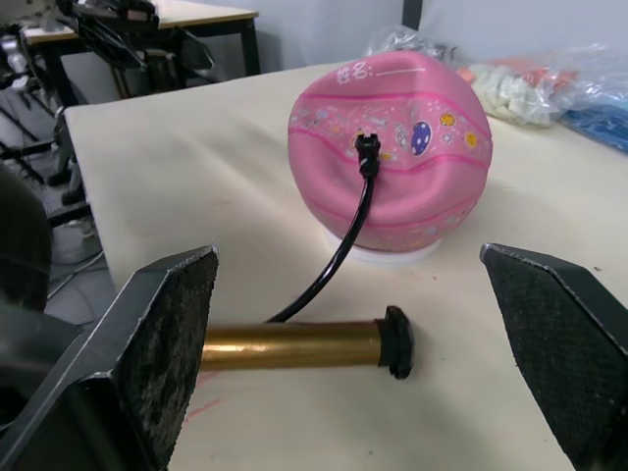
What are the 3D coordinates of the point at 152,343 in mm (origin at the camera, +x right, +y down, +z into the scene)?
(-27, 19, 64)

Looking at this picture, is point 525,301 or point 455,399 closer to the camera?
point 525,301

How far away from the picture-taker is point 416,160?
0.274m

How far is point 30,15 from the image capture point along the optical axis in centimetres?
29.8

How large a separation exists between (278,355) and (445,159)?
167mm

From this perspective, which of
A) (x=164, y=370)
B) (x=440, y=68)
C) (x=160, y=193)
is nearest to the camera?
(x=164, y=370)

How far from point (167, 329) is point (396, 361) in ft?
0.616

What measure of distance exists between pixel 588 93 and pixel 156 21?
0.564m

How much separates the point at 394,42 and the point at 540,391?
844mm

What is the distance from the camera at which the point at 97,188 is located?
445 millimetres

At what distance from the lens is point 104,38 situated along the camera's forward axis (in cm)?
33.2

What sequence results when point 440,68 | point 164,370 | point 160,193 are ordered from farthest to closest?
point 160,193
point 440,68
point 164,370

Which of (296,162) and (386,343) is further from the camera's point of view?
(296,162)

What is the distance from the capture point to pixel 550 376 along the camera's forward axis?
74 mm

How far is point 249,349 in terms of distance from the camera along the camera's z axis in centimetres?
22.5

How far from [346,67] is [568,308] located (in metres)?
0.290

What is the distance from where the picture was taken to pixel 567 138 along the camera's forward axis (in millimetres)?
529

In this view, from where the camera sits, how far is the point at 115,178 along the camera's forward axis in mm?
466

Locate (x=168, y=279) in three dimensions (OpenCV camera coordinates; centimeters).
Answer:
(-2.7, 0.9, 7.1)

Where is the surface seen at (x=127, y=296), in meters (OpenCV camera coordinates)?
(-0.033, 0.011, 0.067)

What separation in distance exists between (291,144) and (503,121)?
1.395 ft

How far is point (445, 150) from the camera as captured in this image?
0.257 meters
